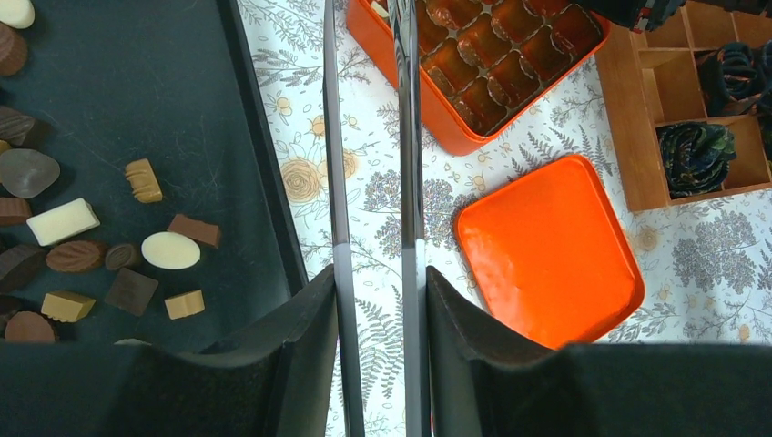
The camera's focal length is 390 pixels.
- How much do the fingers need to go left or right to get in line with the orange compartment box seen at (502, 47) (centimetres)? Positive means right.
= +10.7
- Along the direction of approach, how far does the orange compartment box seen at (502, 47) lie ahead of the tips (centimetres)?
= 26.9
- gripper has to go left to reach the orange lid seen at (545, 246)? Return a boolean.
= false
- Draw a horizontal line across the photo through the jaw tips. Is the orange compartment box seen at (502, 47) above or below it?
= above
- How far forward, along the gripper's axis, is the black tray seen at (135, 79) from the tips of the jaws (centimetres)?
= 20.8
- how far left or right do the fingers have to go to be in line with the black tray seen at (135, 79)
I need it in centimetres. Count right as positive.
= -20.2
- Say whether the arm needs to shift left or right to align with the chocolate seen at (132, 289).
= left
